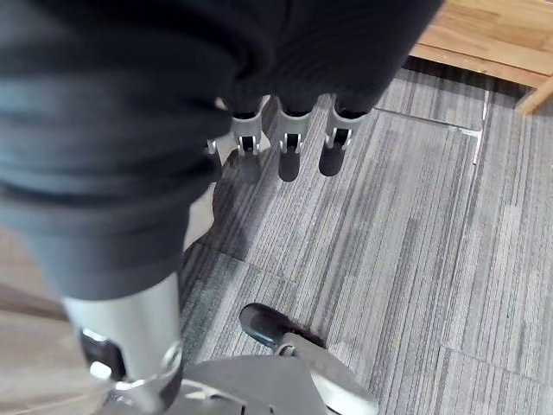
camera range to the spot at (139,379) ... 3.5 in
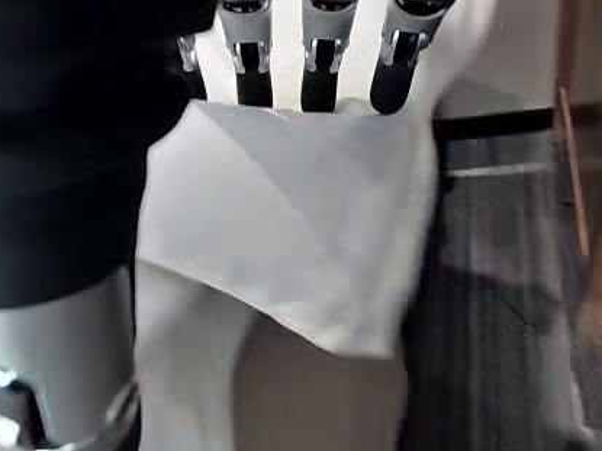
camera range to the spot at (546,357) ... 27.4 in
